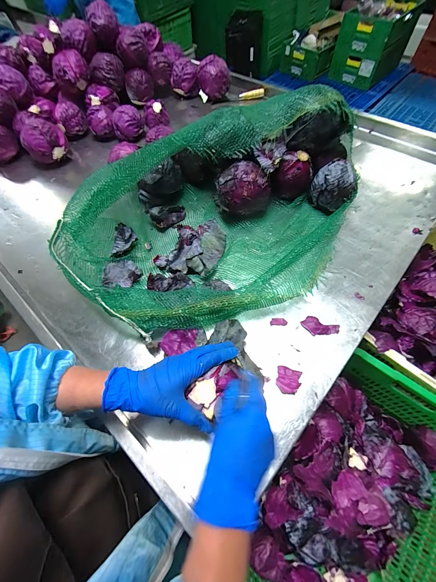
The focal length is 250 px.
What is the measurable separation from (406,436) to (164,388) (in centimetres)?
75.2

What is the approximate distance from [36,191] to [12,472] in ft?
2.95

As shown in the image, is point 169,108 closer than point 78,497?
No

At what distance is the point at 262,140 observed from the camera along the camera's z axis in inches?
23.05

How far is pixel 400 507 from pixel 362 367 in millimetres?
340

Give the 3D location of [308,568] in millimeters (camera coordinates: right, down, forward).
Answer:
(227, 692, 631)

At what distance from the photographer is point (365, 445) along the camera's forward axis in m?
0.65

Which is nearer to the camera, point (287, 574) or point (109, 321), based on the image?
point (109, 321)

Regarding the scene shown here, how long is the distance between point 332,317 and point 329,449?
32.6 centimetres

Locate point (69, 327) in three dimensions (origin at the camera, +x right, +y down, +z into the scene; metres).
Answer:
(-0.316, 0.077, 0.535)

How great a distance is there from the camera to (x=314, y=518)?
22.41 inches

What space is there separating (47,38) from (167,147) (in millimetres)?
691

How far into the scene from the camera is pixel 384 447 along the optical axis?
2.068 ft

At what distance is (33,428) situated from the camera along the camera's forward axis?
26.6 cm

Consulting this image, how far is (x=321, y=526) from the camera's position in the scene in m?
0.56

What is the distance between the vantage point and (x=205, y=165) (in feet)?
2.19

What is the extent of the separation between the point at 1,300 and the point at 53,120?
3.543ft

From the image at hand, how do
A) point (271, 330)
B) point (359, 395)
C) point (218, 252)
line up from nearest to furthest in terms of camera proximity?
point (271, 330) → point (218, 252) → point (359, 395)

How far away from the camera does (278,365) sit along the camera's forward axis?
464 mm

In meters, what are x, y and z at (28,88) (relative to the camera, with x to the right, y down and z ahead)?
(-0.611, -0.653, 0.812)

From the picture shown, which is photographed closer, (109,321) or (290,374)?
(290,374)

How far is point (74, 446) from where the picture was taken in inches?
11.67

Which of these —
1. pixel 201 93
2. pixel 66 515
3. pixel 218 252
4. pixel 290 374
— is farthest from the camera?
pixel 201 93
